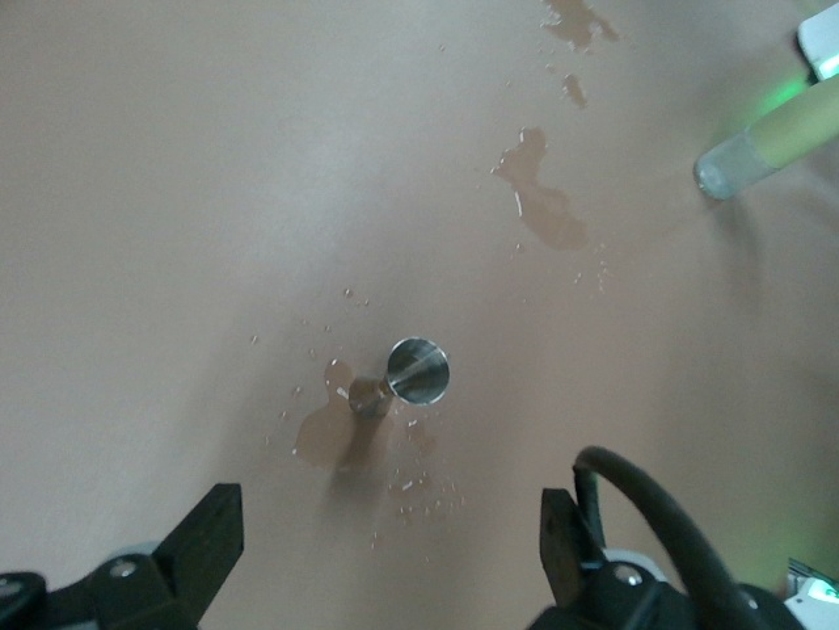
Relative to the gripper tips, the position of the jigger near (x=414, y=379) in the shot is higher.
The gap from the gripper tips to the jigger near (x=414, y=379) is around 21.4 cm.
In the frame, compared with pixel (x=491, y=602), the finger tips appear higher.
